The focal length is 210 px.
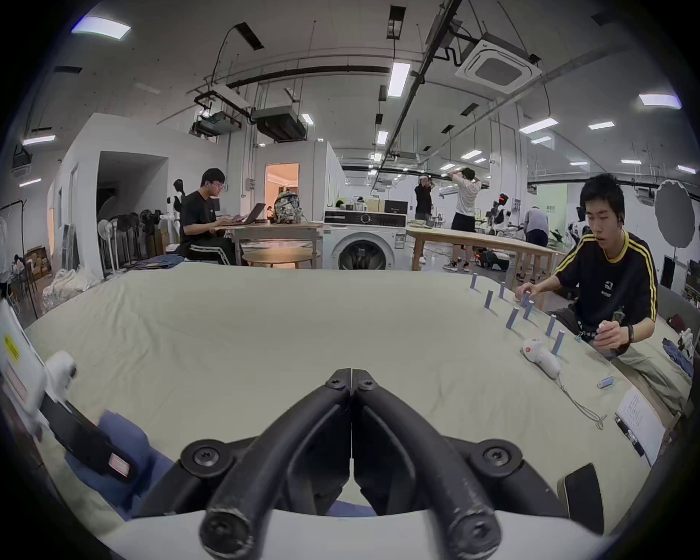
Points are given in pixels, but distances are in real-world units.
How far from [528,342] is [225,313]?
0.801 metres

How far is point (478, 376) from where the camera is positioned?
332mm

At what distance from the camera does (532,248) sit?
1.397 metres

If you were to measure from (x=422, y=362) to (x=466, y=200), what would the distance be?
3449 mm

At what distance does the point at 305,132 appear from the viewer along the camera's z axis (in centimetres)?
533.6

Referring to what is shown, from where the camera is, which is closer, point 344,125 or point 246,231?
point 246,231

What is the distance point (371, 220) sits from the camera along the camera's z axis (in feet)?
4.635

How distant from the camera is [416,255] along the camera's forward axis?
1.546 metres

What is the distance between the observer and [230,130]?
172.20 inches

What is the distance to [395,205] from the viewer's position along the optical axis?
23.030ft

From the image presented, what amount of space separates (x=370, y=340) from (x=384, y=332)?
2.01 inches

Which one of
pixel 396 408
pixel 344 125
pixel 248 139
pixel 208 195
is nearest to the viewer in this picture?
pixel 396 408

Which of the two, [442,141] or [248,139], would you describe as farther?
[442,141]

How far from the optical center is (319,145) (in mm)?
5507

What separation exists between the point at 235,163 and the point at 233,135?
3.098 feet

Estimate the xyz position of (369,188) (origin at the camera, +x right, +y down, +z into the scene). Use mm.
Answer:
(710, -3368, 7225)

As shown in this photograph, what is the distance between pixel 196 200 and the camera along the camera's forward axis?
4.678ft

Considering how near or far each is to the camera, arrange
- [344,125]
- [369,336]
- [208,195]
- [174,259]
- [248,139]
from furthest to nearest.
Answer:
[344,125], [248,139], [208,195], [174,259], [369,336]

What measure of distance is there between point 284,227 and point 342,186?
6527 millimetres

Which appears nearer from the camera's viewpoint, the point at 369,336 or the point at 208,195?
the point at 369,336

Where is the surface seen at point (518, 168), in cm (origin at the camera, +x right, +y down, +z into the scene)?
(509.4, -336.0, 439.0)

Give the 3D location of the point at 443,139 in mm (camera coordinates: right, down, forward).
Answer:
(3573, -5343, 6310)

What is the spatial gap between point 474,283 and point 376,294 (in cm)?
45.2
